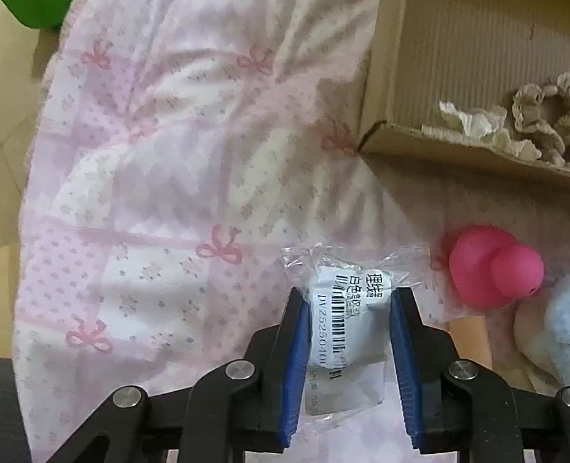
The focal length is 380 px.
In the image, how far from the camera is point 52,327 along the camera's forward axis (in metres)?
0.166

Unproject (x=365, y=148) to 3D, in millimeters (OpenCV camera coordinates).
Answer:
(42, -44, 195)

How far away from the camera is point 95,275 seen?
192mm

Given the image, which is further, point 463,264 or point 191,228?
point 191,228

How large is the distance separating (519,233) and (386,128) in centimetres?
13.1

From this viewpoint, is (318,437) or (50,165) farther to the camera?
(50,165)

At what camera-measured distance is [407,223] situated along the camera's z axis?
0.644 ft

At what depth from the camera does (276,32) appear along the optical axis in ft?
0.761

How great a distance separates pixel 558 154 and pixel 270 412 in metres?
0.228

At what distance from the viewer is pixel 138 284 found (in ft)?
0.629

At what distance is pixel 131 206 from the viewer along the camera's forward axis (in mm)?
203

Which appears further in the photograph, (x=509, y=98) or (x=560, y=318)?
(x=509, y=98)

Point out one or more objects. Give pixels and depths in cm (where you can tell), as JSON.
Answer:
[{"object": "cardboard box", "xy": [478, 150], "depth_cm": 12.3}, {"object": "pink rubber duck", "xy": [490, 272], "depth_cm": 16.7}, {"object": "pink bow-print quilt", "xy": [183, 125], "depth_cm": 20.9}, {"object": "small clear packet", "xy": [349, 303]}, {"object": "brown frilly scrunchie", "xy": [554, 125], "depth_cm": 19.8}]

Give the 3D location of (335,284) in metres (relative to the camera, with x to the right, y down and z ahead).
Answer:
(0.016, 0.017, 0.118)

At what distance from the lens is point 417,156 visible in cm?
18.8

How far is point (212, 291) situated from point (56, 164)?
5.70 inches

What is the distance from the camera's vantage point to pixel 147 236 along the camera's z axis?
19.9 centimetres

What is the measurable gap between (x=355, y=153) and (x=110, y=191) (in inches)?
5.73
